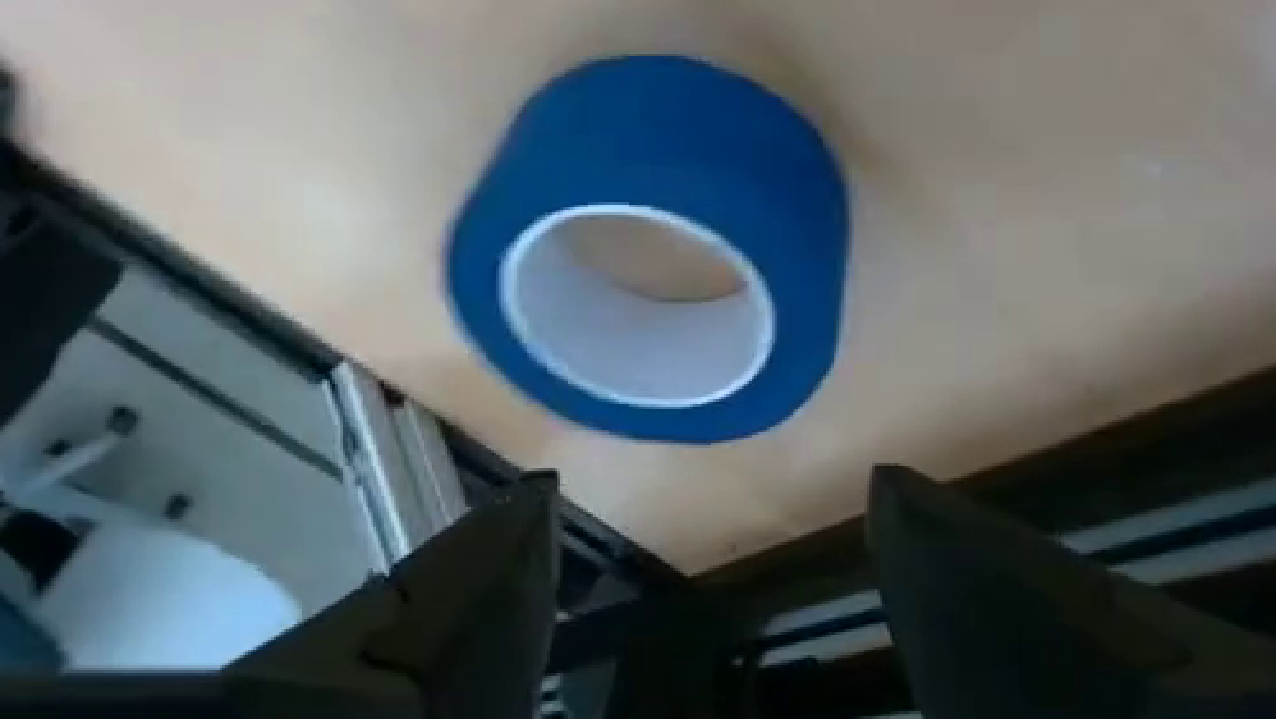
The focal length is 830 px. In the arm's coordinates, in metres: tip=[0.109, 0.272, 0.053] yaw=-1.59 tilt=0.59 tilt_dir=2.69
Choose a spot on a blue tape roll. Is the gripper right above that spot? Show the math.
Blue tape roll: pixel (650, 252)
Spot straight below the gripper: (749, 342)
Gap right in the picture ≈ -0.021 m
Gap up in the picture ≈ -0.007 m (measured in the arm's xy plane; from this camera angle, the point appears above the landing spot)
Picture right, in the arm's axes = (cos(yaw), sin(yaw)) = (cos(-1.59), sin(-1.59)) = (-0.019, -1.000)
Picture up, in the arm's axes = (-sin(yaw), cos(yaw)) = (1.000, -0.019)
Move = gap right × picture right + gap up × picture up = -0.021 × (-0.019, -1.000) + (-0.007) × (1.000, -0.019) = (-0.007, 0.021) m
Goal = tip + move = (0.109, 0.272) + (-0.007, 0.021) = (0.102, 0.293) m
Length of the move = √((-0.007)² + 0.021²) = 0.022 m
Lined up (within 0.02 m)? 0.022 ≥ 0.02, so no
